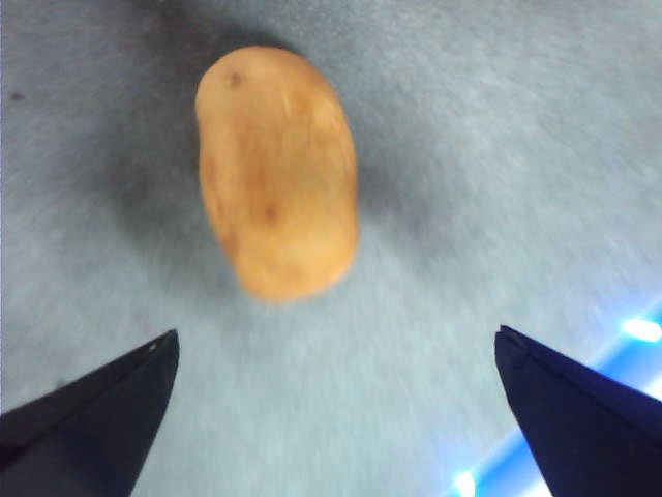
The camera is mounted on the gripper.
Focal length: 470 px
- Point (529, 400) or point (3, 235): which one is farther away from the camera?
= point (3, 235)
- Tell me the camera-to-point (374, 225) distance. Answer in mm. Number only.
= 212
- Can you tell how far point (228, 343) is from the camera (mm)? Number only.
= 209
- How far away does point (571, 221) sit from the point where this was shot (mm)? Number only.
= 217
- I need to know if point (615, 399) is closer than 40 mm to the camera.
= Nope.
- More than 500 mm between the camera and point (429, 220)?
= Nope.
